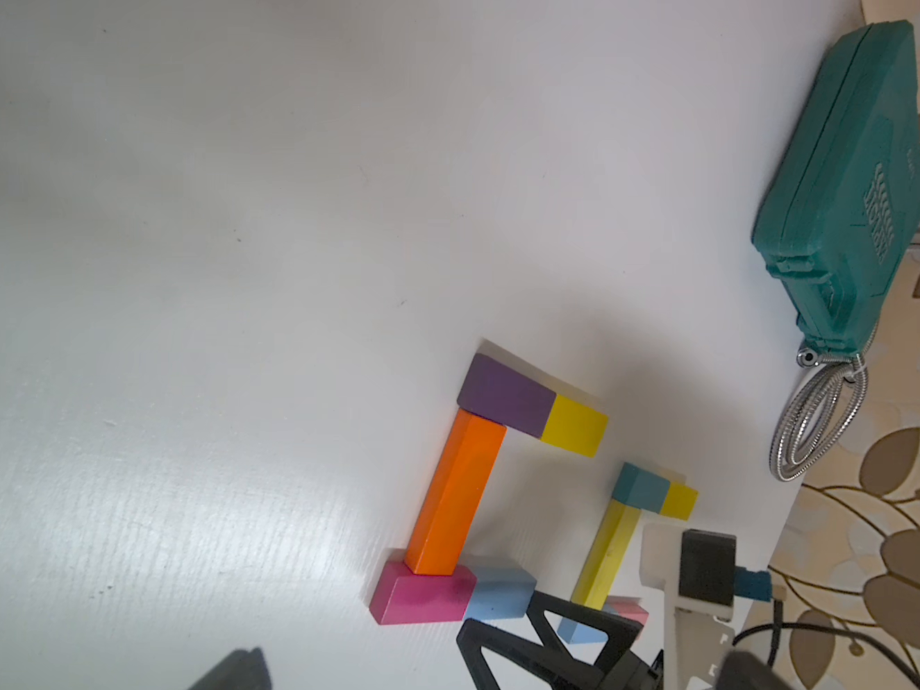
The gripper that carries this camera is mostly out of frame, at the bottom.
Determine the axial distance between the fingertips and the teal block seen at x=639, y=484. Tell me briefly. 24.9 cm ahead.
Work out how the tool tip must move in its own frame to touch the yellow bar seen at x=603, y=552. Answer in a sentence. Go 9.0 cm to the right, 17.7 cm down and 22.7 cm forward.
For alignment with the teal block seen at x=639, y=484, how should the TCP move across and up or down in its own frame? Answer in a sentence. To center the teal block seen at x=639, y=484 on the tool axis, the gripper moves 11.8 cm to the right and 13.1 cm down.
